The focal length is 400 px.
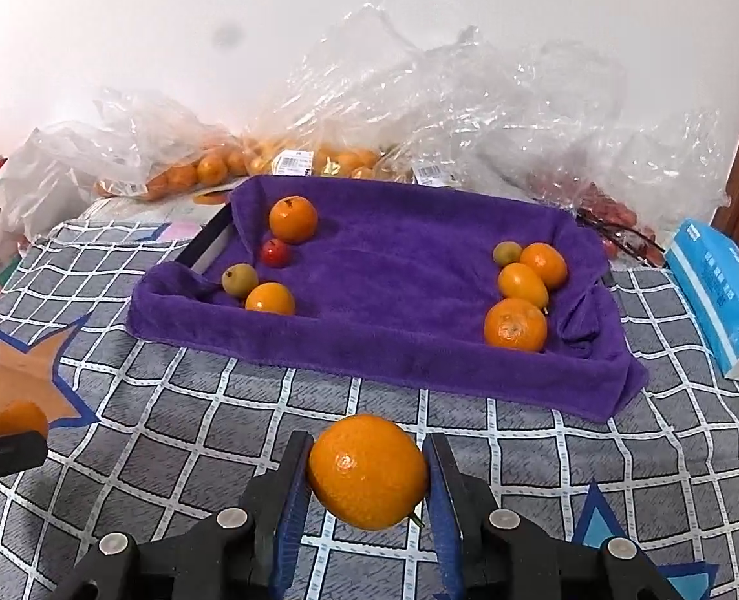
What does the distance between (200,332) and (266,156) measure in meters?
0.295

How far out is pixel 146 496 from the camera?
0.174 m

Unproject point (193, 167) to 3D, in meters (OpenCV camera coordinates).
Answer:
(-0.225, -0.176, 0.461)

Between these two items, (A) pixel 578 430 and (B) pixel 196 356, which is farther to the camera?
(B) pixel 196 356

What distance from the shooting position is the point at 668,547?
14.2 centimetres

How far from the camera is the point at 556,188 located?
0.365 meters

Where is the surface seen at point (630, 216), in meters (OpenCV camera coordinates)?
(0.290, -0.101, 0.370)

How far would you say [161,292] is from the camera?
0.849ft

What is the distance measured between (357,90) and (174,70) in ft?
0.971

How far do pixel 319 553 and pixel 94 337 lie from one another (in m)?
0.243

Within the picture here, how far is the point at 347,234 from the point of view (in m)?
0.367

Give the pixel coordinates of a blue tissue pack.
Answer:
(730, 304)

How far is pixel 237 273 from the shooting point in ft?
0.931

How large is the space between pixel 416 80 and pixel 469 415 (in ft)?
1.201

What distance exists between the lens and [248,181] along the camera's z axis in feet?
1.273

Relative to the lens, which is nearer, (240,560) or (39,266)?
(240,560)

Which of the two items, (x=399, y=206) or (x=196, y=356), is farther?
(x=399, y=206)

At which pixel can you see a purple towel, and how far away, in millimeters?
(394, 284), 310 millimeters

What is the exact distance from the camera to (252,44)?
44.3cm
